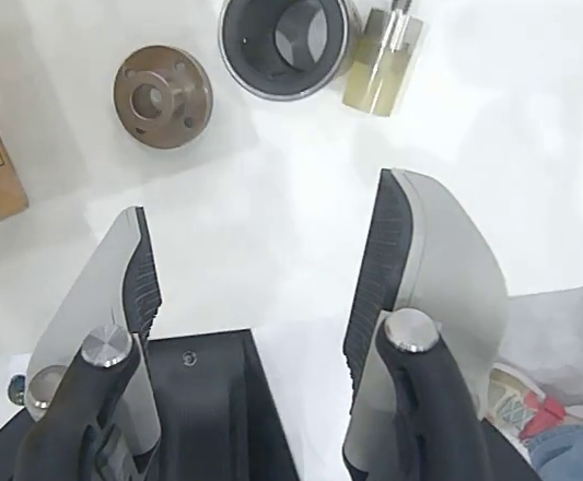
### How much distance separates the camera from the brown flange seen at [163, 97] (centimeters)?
26.8cm

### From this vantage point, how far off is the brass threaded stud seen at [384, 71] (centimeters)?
24.4cm

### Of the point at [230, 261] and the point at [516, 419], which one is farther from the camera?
The point at [516, 419]

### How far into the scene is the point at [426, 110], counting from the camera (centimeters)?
26.4cm

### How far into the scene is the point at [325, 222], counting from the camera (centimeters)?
29.6cm

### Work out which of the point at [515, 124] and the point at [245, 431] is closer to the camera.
The point at [515, 124]

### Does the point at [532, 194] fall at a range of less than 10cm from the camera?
Nope

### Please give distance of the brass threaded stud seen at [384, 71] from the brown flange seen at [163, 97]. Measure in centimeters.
11.4cm

